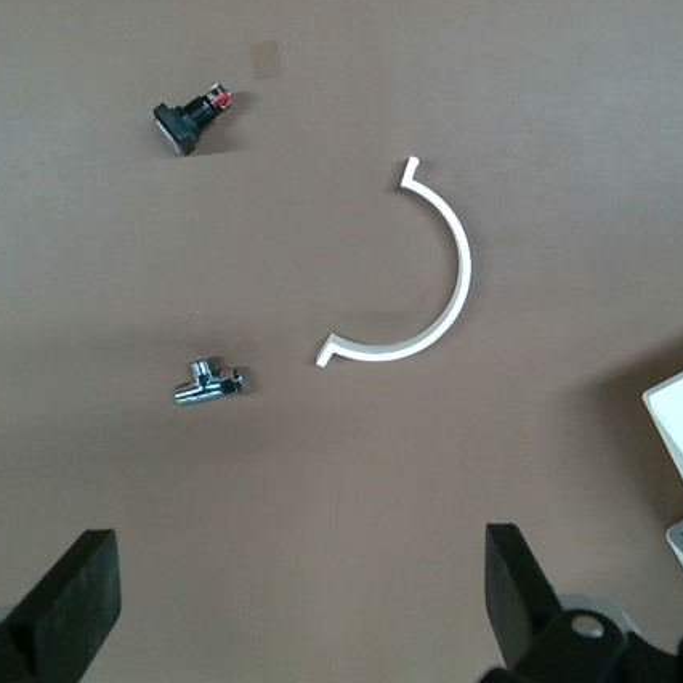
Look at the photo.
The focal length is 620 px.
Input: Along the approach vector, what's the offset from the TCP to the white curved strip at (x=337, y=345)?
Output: about 38.0 centimeters
